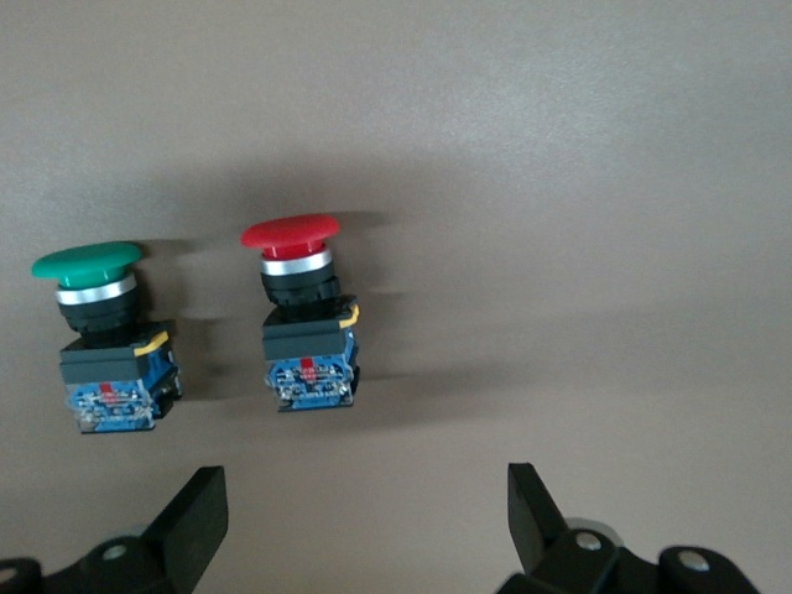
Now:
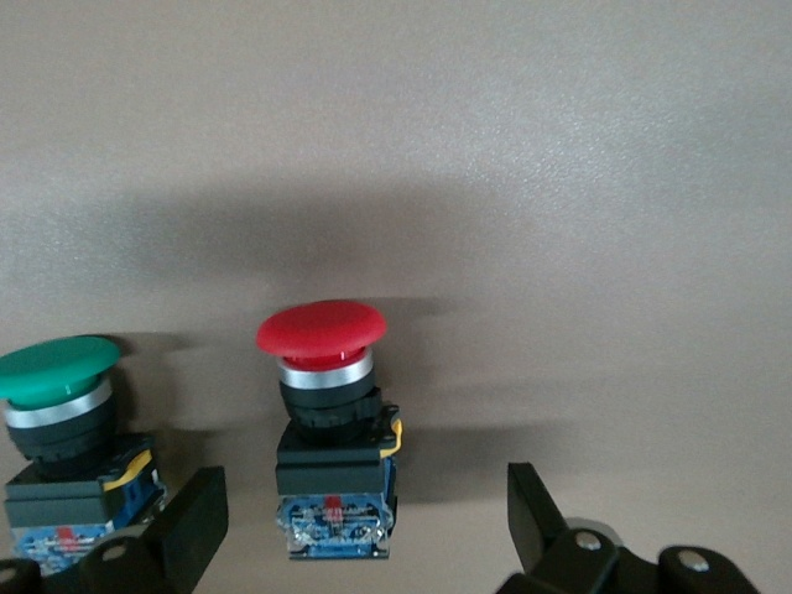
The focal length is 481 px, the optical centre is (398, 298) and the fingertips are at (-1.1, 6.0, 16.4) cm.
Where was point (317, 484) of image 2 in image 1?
[294, 350]
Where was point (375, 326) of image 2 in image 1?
[332, 224]
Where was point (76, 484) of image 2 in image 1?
[113, 350]
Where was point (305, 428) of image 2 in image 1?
[282, 309]
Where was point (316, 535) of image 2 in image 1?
[296, 391]
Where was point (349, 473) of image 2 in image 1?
[317, 340]
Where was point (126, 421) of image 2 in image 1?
[146, 312]
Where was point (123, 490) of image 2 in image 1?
[148, 358]
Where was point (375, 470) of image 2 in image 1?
[337, 337]
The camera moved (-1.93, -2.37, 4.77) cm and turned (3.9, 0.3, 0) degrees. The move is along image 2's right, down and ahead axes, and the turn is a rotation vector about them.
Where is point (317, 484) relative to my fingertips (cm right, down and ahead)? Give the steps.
Same point in image 1: (294, 350)
Lens distortion: small
Without the rotation = (294, 350) rotated by (-3.9, -0.3, 0) degrees = (290, 384)
Parallax in y = 384 − 484 = -100 px
Pixels from centre = 384 − 298 = 86 px
Depth = (focal length × move down − pixels from centre × move ahead) ÷ parallax = (481 × (-2.37) − 86 × 4.77) ÷ (-100) = (-1139.97 − 410.22) ÷ (-100) = -1550.19 ÷ (-100) = 15.5 cm
Right of the camera = (x − centre x) × depth ÷ focal length = (317 − 398) × 15.5 ÷ 481 = -2.6 cm
Down from the camera = (y − centre y) × depth ÷ focal length = (484 − 298) × 15.5 ÷ 481 = 6.0 cm
From the fingertips = (right, down, depth) − fingertips = (-2.6, 6.0, 15.5) − (-1.1, 6.0, 16.4) = (-1.5, 0.0, -0.9) cm
Between the fingers? yes
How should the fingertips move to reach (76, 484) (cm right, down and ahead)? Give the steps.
Same point in image 1: (113, 350)
Lens distortion: small
Without the rotation = (113, 350) rotated by (-3.9, -0.3, 0) degrees = (107, 384)
Parallax in y = 384 − 484 = -100 px
Pixels from centre = 384 − 298 = 86 px
Depth = (focal length × move down − pixels from centre × move ahead) ÷ parallax = (481 × (-2.37) − 86 × 4.77) ÷ (-100) = (-1139.97 − 410.22) ÷ (-100) = -1550.19 ÷ (-100) = 15.5 cm
Right of the camera ≈ -10.5 cm
Down from the camera ≈ 6.1 cm
From the fingertips = (right, down, depth) − fingertips = (-10.5, 6.1, 15.5) − (-1.1, 6.0, 16.4) = (-9.4, 0.1, -0.9) cm
Between the fingers? no
